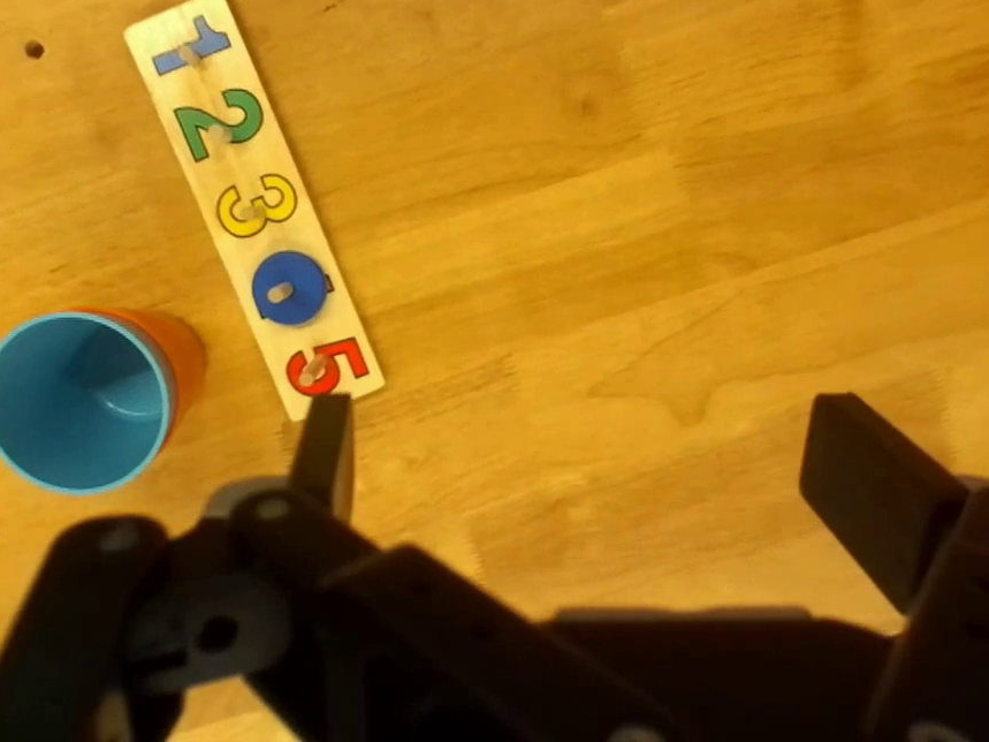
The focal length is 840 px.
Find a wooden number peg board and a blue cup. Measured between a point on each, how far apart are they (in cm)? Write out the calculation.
Wooden number peg board: pixel (188, 48), depth ≈ 43.0 cm
Blue cup: pixel (76, 380), depth ≈ 43.7 cm
Difference in the image plane ≈ 17.9 cm
Depth difference = 43.7 - 43.0 = 0.7 cm
Straight-line distance = √(difference in the image plane² + depth difference²) = √(17.9² + 0.7²) = 17.9 cm
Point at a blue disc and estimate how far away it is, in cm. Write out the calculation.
Position in the image: (286, 267)
Opposite edges: (252, 288), (327, 288)
Apparent size = 327 - 252 = 75 px
Actual size ≈ 3.9 cm
Distance from the camera = focal length · actual size / apparent size = 840 · 3.9 / 75 = 43.7 cm
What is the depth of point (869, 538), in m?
0.139
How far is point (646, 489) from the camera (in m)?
0.464
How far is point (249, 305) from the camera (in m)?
0.446
